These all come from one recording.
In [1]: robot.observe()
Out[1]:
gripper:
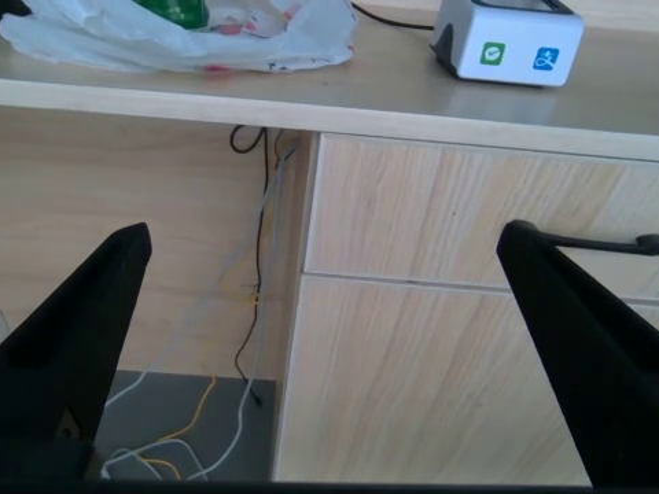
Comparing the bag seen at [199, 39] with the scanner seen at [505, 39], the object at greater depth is the scanner.
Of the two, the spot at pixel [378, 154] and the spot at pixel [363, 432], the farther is the spot at pixel [363, 432].
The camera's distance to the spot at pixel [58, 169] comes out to 789 mm.
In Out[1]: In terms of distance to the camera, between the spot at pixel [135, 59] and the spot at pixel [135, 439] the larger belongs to the spot at pixel [135, 439].
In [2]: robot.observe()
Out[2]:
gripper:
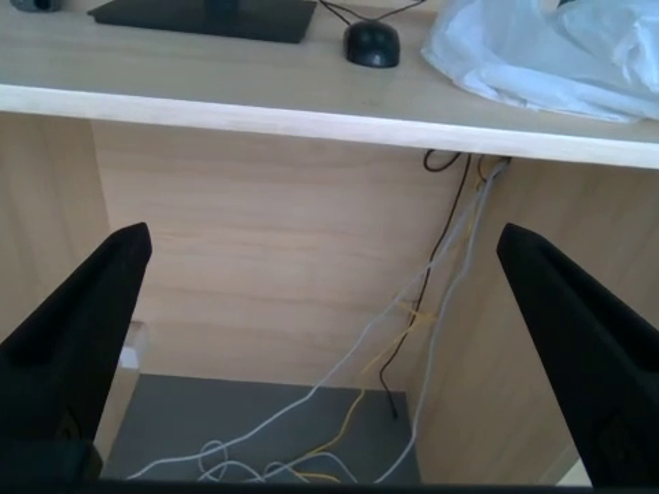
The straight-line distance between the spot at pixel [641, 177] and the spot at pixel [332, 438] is 820 mm.
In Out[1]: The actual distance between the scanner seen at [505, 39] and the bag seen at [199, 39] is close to 244 mm.
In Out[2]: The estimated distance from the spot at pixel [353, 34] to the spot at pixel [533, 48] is 150 mm.
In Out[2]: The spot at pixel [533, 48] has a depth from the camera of 352 mm.
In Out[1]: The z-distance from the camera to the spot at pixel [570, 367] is 100 mm.
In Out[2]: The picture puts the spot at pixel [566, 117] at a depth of 356 mm.
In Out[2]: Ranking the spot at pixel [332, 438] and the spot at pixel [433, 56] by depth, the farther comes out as the spot at pixel [332, 438].
